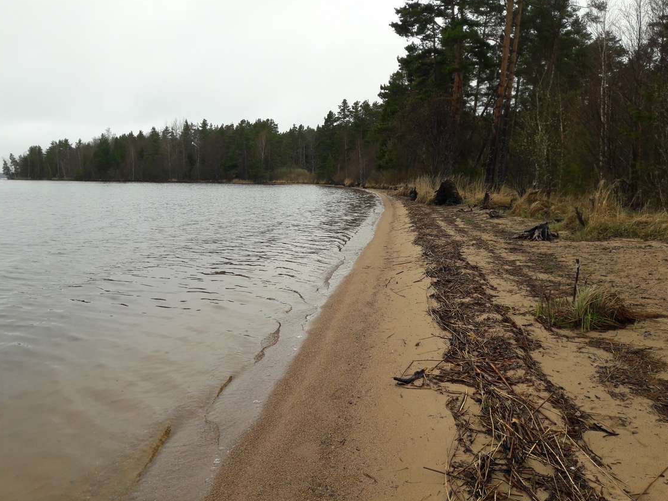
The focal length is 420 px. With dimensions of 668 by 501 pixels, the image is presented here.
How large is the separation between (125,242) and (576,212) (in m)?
12.4

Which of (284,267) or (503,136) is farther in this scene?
(503,136)

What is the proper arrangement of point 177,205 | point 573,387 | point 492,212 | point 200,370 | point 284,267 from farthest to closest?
point 177,205 > point 492,212 > point 284,267 > point 200,370 > point 573,387

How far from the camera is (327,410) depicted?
3.26 metres

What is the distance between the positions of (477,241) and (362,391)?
23.0 feet

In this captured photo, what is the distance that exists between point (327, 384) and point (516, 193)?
51.9 feet

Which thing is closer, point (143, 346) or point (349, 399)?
point (349, 399)

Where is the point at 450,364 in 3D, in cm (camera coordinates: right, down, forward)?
(103, 101, 369)

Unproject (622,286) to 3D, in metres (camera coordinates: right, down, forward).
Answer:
(3.61, 0.46, 5.22)

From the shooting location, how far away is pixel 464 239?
33.3ft

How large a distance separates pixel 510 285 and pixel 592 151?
33.7 ft

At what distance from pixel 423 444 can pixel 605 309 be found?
104 inches

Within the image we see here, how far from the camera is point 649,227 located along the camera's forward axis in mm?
8083

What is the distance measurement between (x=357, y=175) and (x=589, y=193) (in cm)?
5229

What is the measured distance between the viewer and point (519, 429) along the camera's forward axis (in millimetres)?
2582

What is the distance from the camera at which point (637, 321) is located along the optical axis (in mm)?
4103

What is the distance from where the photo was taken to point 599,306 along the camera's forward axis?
4.11 meters

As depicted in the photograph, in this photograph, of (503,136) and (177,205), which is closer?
(503,136)

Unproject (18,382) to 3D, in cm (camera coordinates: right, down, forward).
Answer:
(-297, 125, 393)

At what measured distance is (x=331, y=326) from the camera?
535 cm

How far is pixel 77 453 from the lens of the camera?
290 cm

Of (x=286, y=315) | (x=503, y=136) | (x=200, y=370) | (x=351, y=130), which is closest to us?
(x=200, y=370)

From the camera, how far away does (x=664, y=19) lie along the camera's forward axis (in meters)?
11.6
